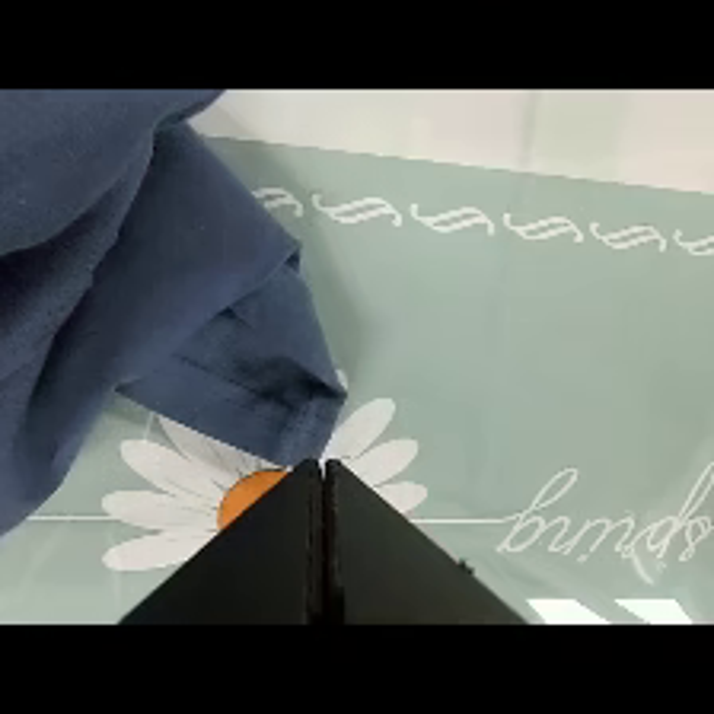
Find the distance between the point at x=521, y=374 and the camera.
A) 292 mm B) 425 mm C) 201 mm
A) 292 mm
Find the depth of the point at x=272, y=438.
A) 271 mm B) 483 mm
A) 271 mm
How far is the point at x=699, y=298 from where the picture was taken?
A) 301 mm B) 140 mm C) 650 mm
A) 301 mm
The point at x=524, y=132 is how far from the point at x=588, y=352?
A) 87 mm B) 42 mm
A) 87 mm
Measure how far the point at x=425, y=173 and the point at x=221, y=387 are from each other.
A) 24 mm B) 102 mm C) 212 mm D) 49 mm
B) 102 mm
the camera and the point at x=524, y=132 more than 130 mm apart?
A) Yes B) No
A) Yes
Tell me the distance from the viewpoint to the point at x=425, y=173.
A) 266 mm B) 92 mm C) 131 mm D) 186 mm
A) 266 mm
